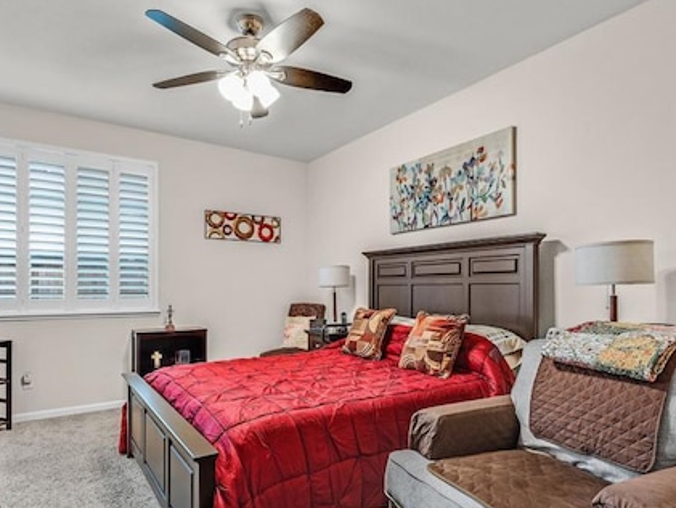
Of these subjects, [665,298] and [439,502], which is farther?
[665,298]

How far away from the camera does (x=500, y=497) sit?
4.56 ft

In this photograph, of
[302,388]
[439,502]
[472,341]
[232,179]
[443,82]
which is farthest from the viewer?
[232,179]

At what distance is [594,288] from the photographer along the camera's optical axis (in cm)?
285

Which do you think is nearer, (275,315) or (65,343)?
(65,343)

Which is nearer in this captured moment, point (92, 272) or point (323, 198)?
point (92, 272)

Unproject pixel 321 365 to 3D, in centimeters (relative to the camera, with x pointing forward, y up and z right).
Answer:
(300, -78, -12)

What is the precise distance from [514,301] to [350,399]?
1.58 metres

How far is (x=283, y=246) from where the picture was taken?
5.40m

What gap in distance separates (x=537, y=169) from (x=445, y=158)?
814 millimetres

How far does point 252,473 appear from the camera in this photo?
170cm

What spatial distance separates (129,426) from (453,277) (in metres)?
2.67

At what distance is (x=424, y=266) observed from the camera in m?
3.86

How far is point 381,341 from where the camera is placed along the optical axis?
331 cm

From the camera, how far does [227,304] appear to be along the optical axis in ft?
16.1

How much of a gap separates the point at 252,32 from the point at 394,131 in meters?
2.00

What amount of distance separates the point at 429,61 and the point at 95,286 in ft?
11.5

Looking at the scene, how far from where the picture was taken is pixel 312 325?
4548 mm

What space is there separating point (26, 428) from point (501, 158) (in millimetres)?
4395

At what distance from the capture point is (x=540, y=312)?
122 inches

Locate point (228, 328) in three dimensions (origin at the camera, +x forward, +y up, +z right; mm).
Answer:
(4898, -852, -1239)

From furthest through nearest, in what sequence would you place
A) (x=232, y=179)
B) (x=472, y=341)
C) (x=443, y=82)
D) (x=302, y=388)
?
(x=232, y=179), (x=443, y=82), (x=472, y=341), (x=302, y=388)

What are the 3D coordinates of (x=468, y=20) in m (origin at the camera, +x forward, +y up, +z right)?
(2.81, 1.38, 0.76)
